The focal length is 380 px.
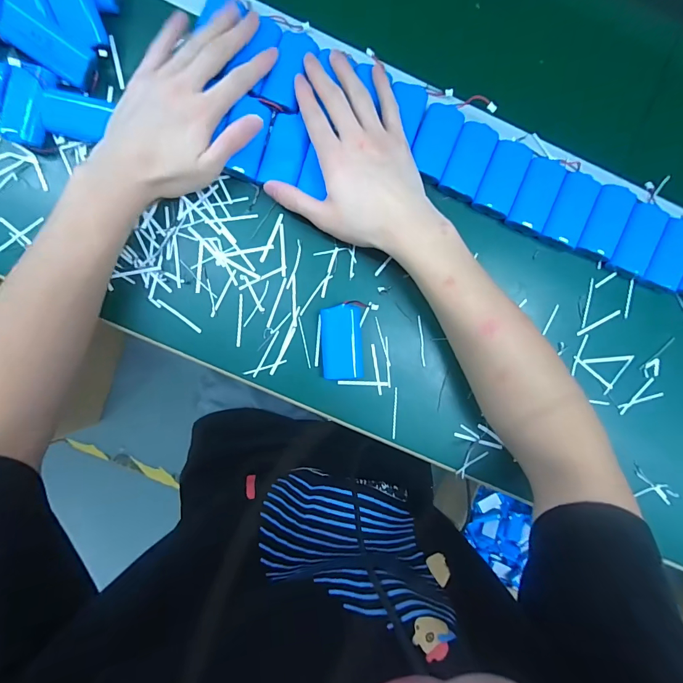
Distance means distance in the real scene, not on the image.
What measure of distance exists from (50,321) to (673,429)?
0.636m

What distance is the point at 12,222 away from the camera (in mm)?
357

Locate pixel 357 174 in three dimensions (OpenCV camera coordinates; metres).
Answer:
(0.013, -0.138, 0.317)

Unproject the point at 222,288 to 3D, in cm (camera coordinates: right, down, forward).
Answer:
(-11.4, -5.1, 37.0)

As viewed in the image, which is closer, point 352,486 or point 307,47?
point 307,47

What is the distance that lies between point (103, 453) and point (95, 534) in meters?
0.202

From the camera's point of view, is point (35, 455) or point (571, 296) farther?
point (571, 296)

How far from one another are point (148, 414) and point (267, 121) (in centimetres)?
93.6

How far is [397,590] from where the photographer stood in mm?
285

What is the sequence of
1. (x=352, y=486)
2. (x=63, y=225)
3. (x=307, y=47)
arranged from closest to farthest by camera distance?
1. (x=63, y=225)
2. (x=307, y=47)
3. (x=352, y=486)

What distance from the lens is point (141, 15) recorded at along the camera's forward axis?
0.370 metres

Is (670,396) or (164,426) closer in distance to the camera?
(670,396)

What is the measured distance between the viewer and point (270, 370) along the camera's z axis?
14.64 inches

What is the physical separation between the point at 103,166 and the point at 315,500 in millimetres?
367

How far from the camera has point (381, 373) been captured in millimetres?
379

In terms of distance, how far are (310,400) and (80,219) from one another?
0.243m

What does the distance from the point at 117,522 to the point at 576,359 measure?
1147 mm

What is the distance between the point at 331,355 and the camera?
14.34 inches

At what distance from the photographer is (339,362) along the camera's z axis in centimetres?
36.4

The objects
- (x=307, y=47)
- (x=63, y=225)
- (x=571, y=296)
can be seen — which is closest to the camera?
(x=63, y=225)

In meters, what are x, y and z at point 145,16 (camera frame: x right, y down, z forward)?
(-0.189, -0.314, 0.371)

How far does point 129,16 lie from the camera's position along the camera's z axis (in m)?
0.365

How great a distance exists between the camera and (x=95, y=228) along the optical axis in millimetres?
306
